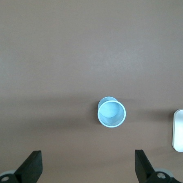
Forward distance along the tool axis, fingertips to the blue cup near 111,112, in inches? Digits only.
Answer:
16.5
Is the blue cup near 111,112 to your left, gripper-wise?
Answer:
no
